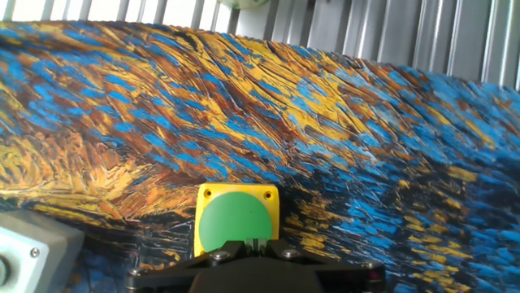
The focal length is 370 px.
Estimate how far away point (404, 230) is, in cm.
38.7
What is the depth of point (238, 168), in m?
0.389
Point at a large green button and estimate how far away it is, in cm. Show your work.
Location: (236, 220)
Edge pixels: (199, 225), (267, 212)
Span in the image = √((267 - 199)² + (225 - 212)²) = 69 px
True span ≈ 5.6 cm
Depth = focal length × true span / span in the image = 370 × 5.6 / 69 = 30.0 cm
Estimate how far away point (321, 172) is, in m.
0.391
